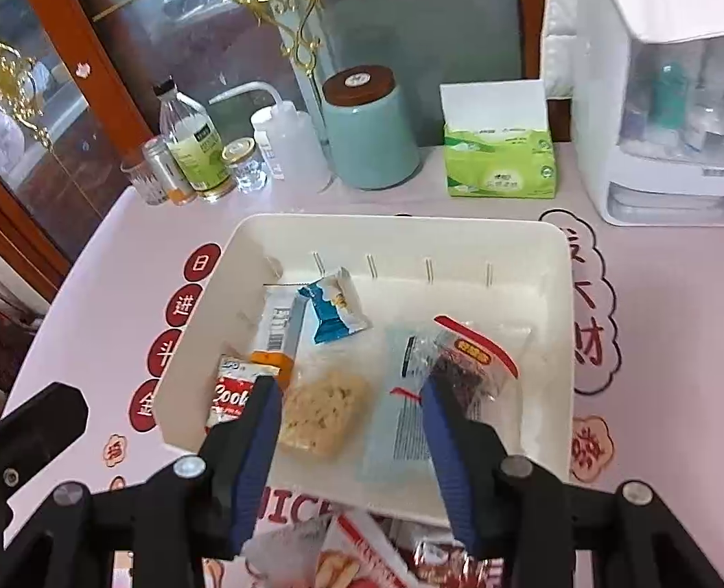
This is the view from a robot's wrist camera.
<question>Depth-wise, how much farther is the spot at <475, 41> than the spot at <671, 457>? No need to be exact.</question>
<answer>19 cm.</answer>
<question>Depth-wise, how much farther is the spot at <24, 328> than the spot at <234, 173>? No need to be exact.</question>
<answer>66 cm.</answer>
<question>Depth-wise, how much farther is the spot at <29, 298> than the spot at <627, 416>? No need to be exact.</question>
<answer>90 cm.</answer>
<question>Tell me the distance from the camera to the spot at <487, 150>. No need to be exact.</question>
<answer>43 cm.</answer>
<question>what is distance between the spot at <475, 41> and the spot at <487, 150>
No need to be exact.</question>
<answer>16 cm.</answer>
